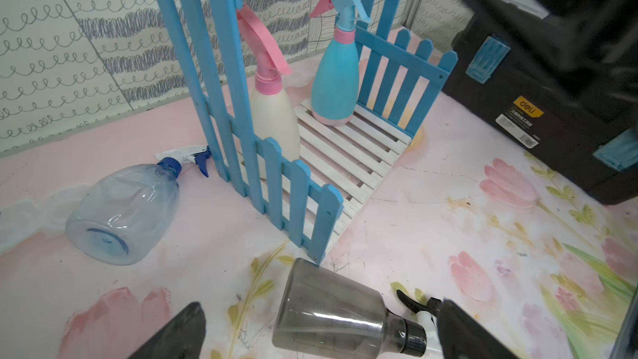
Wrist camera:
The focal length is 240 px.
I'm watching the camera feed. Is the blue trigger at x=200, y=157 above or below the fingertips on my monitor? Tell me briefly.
The blue trigger at x=200, y=157 appears above the fingertips in the frame.
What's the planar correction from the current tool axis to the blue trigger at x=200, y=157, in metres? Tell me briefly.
Shift 0.190 meters to the left and 0.057 meters down.
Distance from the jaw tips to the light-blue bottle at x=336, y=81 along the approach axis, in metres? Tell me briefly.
0.346 meters forward.
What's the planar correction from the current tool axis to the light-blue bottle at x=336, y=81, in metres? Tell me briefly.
Jog 0.025 meters to the right and 0.043 meters up.
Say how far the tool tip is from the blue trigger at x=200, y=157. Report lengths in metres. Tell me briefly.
roughly 0.352 meters
